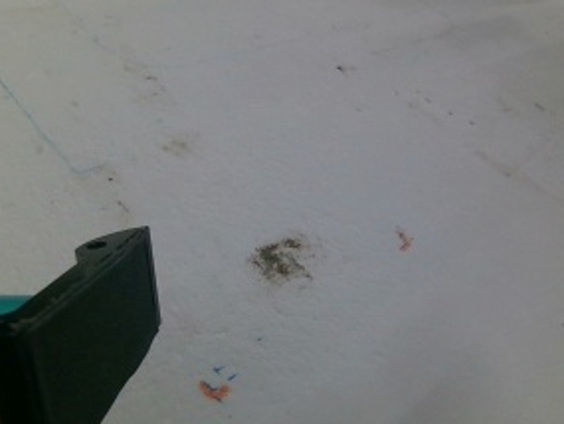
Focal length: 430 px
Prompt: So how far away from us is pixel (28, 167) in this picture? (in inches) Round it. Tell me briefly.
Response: Seen from the camera, pixel (28, 167) lies at a depth of 7 in.

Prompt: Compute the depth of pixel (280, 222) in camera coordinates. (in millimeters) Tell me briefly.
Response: The camera sees pixel (280, 222) at a depth of 176 mm.

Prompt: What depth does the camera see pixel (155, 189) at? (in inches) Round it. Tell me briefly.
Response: From the viewpoint of this photo, pixel (155, 189) is 7 in away.

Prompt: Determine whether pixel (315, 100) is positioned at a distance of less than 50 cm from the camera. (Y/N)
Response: Y.

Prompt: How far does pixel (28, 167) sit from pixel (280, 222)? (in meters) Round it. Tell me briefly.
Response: The distance from pixel (280, 222) to pixel (28, 167) is 0.10 m.

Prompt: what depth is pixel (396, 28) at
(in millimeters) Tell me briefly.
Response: Pixel (396, 28) has a depth from the camera of 336 mm.

